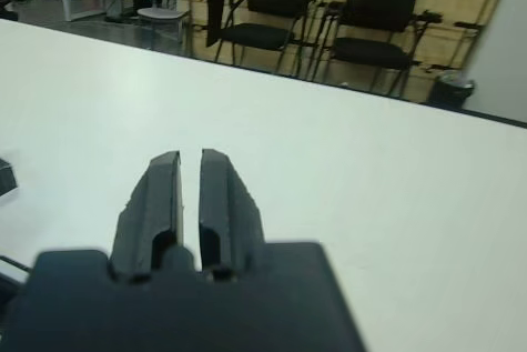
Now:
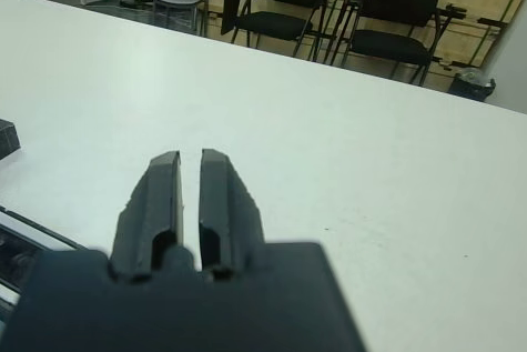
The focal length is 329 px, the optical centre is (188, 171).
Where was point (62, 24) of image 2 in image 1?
[48, 51]
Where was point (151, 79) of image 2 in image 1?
[137, 105]
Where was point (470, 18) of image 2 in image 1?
[447, 22]
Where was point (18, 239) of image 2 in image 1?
[10, 284]
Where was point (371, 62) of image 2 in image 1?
[353, 69]
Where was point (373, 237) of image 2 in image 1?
[354, 258]
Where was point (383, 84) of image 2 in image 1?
[361, 100]
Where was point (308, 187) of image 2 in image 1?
[292, 210]
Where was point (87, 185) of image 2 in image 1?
[77, 221]
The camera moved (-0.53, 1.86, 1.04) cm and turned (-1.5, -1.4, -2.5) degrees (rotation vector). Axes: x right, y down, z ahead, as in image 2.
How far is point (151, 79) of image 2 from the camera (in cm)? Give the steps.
Match in image 1: (137, 105)
Lens distortion: small
Without the rotation = (137, 105) rotated by (1.5, 1.4, 2.5) degrees = (148, 94)
Shift in y = 94 - 79 = 15 px
Pixels from centre = 94 - 171 = -77 px
Depth = (focal length * move down - pixels from centre * move ahead) / shift = (329 * 1.86 - (-77) * 1.04) / 15 = (611.94 - (-80.08)) / 15 = 692.02 / 15 = 46.1 cm
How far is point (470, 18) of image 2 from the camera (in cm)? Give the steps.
Match in image 1: (447, 22)
Lens distortion: too large to triangulate
Depth ~ 215.7 cm
